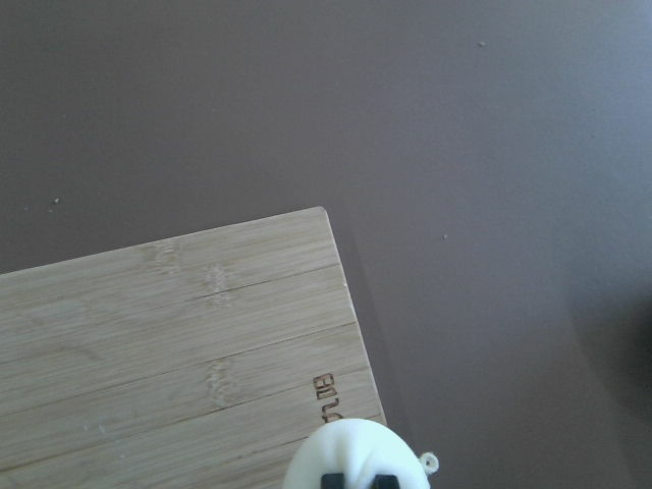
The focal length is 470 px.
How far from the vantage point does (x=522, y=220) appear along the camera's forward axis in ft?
0.94

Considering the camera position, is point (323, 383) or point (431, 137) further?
point (431, 137)

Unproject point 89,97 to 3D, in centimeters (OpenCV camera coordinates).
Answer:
(-13.7, -8.7, 27.4)

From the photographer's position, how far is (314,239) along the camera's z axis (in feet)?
0.83

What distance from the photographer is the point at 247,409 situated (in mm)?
223

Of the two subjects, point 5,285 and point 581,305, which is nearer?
point 5,285

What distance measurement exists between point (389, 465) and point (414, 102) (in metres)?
0.22

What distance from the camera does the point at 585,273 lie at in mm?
281

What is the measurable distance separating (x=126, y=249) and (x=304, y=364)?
0.346 feet

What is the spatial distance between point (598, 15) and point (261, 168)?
0.28 metres

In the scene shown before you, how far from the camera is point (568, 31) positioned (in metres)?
0.34

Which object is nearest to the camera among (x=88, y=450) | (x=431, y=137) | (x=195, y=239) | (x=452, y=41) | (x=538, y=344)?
(x=88, y=450)

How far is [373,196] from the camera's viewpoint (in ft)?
0.91

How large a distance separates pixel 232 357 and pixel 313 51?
197 mm

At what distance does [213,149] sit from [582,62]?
0.26 m

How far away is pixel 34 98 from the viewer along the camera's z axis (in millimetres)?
269

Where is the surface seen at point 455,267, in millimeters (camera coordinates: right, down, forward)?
(74, 12, 272)

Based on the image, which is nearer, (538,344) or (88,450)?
(88,450)

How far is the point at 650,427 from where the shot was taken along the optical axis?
259 millimetres

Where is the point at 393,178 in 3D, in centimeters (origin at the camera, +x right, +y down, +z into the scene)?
(4.0, -4.1, 28.4)

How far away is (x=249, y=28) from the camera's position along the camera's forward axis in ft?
0.99

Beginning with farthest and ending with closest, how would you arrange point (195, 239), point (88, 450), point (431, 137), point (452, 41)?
point (452, 41) > point (431, 137) > point (195, 239) > point (88, 450)

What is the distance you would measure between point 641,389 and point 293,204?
0.22 metres
